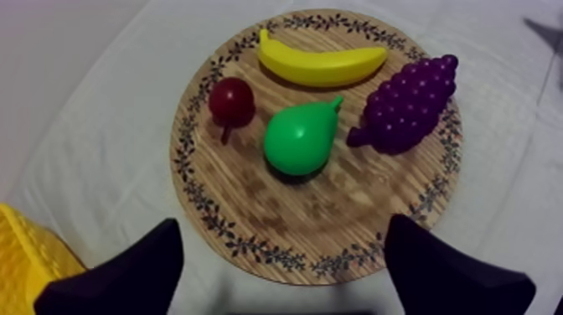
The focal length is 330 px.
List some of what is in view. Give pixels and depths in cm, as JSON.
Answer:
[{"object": "small red fruit", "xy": [232, 99], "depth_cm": 33.4}, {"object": "round wooden board", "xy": [334, 209], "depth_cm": 32.1}, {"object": "banana", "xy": [322, 65], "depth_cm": 33.3}]

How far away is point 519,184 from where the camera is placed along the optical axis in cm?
28.6

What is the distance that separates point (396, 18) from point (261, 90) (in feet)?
0.687

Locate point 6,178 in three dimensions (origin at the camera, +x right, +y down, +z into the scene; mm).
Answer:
(-470, 30, 404)

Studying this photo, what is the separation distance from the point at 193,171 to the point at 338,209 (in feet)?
0.533

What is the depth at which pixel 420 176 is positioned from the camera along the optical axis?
0.309 m

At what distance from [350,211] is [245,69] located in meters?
0.212

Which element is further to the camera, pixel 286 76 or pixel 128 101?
pixel 128 101

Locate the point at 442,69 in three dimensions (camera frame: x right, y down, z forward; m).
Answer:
(0.160, -0.090, 0.283)

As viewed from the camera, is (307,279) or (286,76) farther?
(286,76)

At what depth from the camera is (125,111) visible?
42.0 centimetres

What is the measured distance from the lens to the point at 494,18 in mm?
358

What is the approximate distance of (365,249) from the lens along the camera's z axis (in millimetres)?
296

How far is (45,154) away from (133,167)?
203 mm

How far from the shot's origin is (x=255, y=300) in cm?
30.9

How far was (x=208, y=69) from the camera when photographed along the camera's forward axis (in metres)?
0.395

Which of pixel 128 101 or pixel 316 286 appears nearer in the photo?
pixel 316 286

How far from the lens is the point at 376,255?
291 mm
